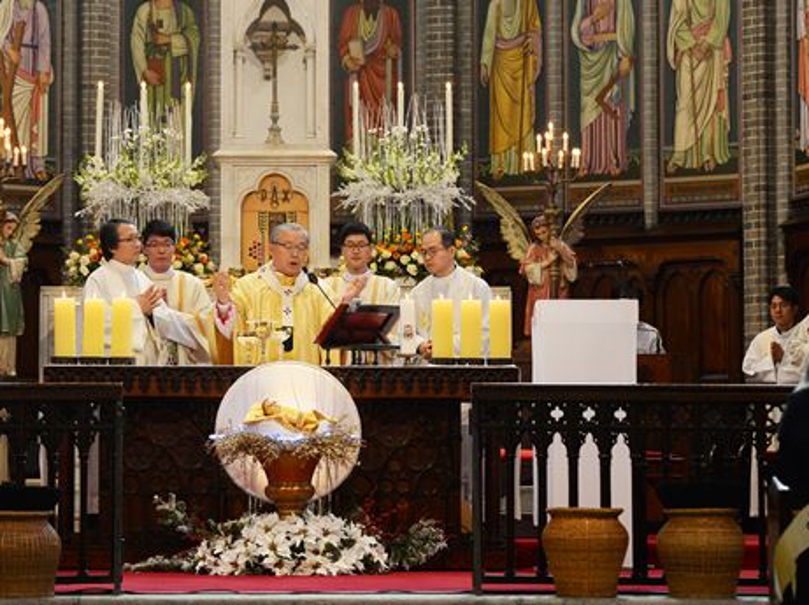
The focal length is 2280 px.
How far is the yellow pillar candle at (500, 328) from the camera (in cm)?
1282.8
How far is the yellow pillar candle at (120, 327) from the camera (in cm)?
1268.0
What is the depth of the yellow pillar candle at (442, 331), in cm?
1282.0
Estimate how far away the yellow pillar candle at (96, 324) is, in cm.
1263.3
